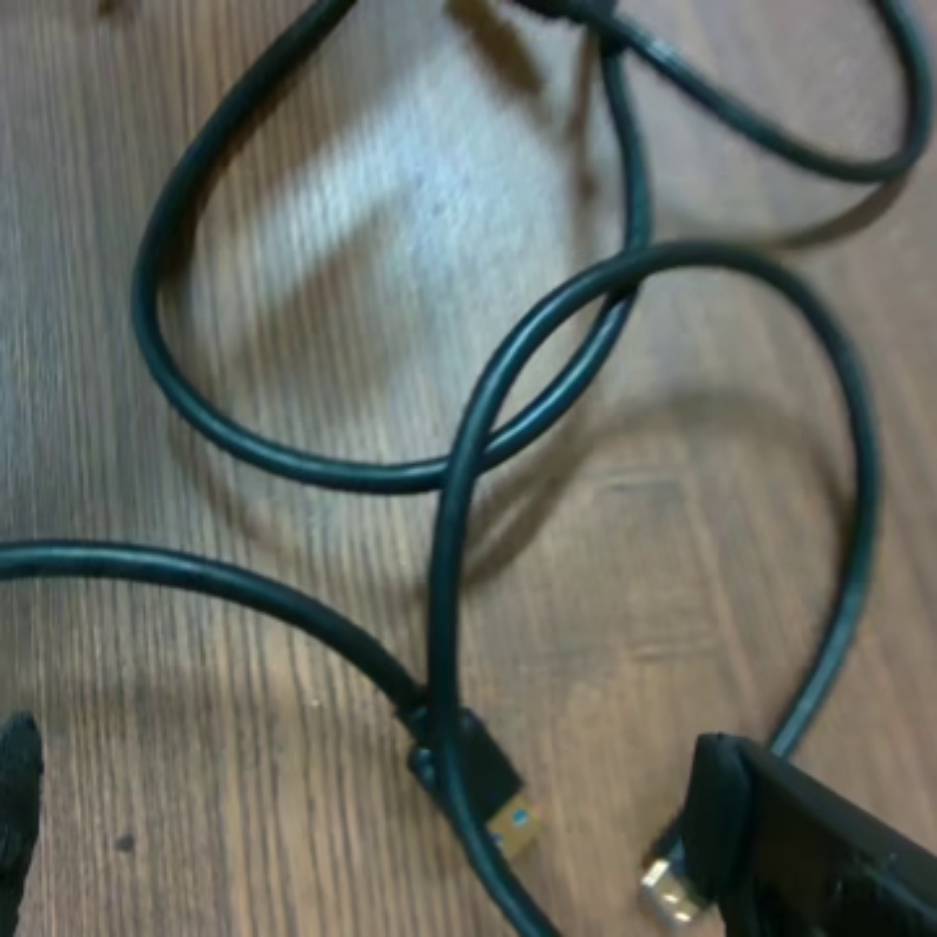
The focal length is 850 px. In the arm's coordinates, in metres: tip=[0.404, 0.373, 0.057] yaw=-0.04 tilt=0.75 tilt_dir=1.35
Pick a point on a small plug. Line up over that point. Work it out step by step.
Small plug: at (503, 808)
Spot straight below the gripper: (319, 759)
Error right in the image: about 0.034 m
Error up in the image: about -0.009 m
Image right, in the arm's axes = (cos(yaw), sin(yaw)) = (cos(-0.04), sin(-0.04)) = (0.999, -0.040)
Image up, in the arm's axes = (-sin(yaw), cos(yaw)) = (0.040, 0.999)
Move = error right * image right + error up * image up = 0.034 * (0.999, -0.040) + (-0.009) * (0.040, 0.999) = (0.034, -0.010) m
Target = tip + move = (0.404, 0.373) + (0.034, -0.010) = (0.438, 0.363) m
Distance to move = sqrt(0.034^2 + (-0.010)^2) = 0.035 m
Already lined up (within 0.02 m)? 0.035 >= 0.02, so no
